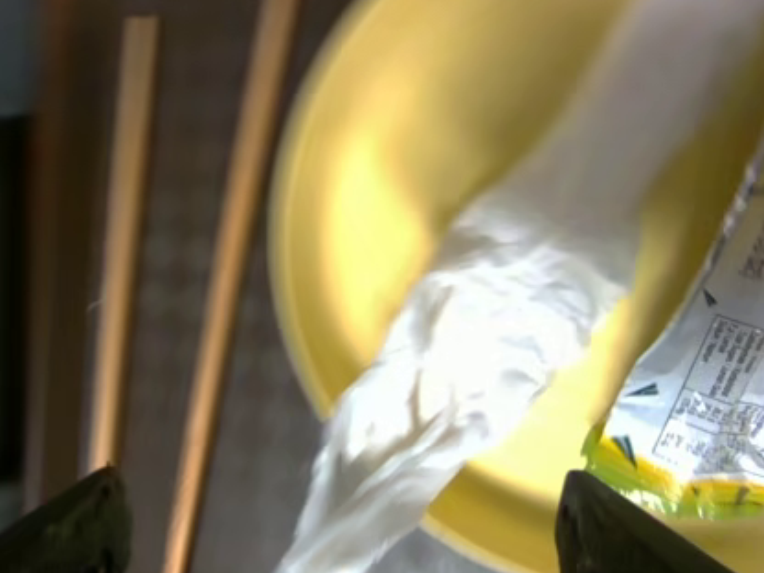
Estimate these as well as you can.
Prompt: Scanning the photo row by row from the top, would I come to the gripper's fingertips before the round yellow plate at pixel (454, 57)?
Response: no

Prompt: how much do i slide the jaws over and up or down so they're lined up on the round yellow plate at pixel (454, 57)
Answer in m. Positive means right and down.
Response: [+0.033, -0.065]

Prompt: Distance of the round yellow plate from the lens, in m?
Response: 0.170

